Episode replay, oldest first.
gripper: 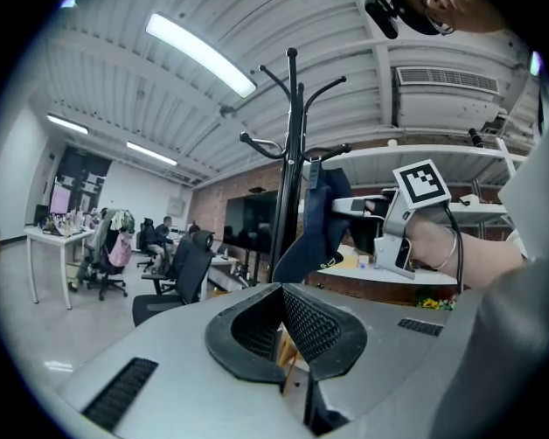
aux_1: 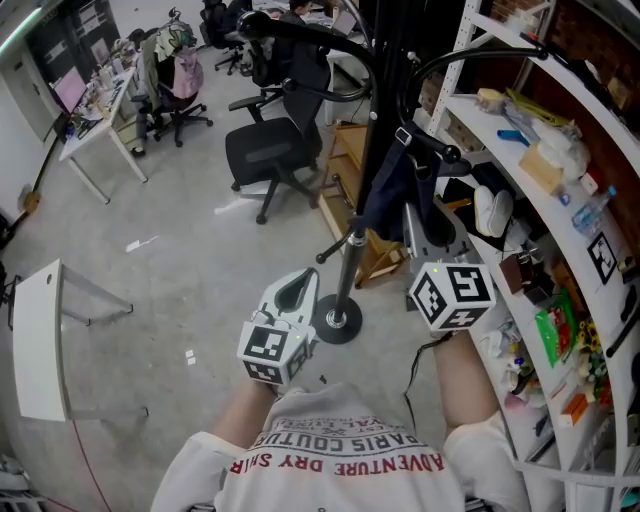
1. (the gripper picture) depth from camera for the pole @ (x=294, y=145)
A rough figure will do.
29 centimetres.
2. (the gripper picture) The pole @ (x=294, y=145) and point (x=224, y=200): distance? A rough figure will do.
284 centimetres.
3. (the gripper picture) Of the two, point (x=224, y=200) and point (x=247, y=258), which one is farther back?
Point (x=224, y=200).
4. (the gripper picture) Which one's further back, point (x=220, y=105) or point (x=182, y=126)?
Point (x=182, y=126).
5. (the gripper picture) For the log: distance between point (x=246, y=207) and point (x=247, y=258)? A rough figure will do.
68 centimetres.
